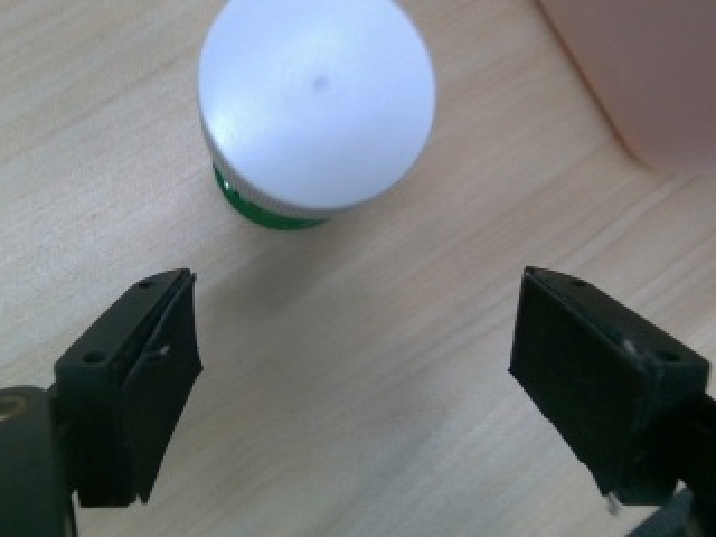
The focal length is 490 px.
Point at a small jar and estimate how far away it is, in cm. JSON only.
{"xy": [316, 106], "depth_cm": 8.0}
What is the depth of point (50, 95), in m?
0.123
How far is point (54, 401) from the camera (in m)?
0.067
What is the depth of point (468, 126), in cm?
14.3
